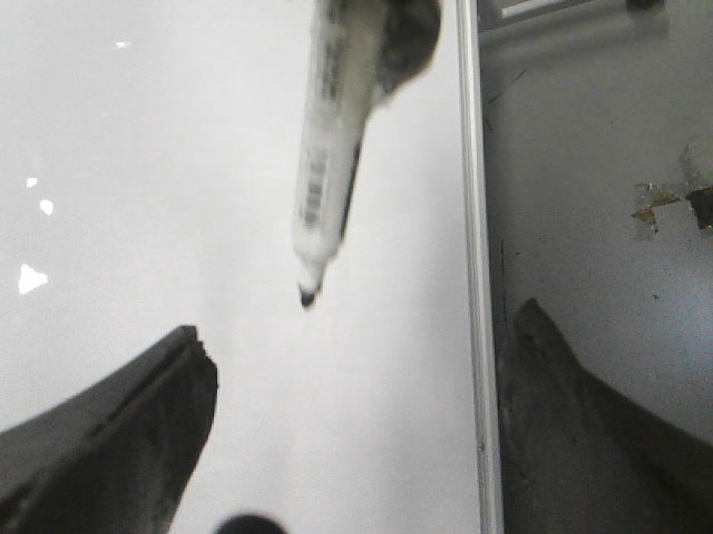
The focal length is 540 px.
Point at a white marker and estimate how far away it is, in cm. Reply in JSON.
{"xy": [348, 28], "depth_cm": 11.0}
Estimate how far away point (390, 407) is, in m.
0.330
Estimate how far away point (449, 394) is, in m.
0.350
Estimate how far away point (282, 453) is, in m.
0.300
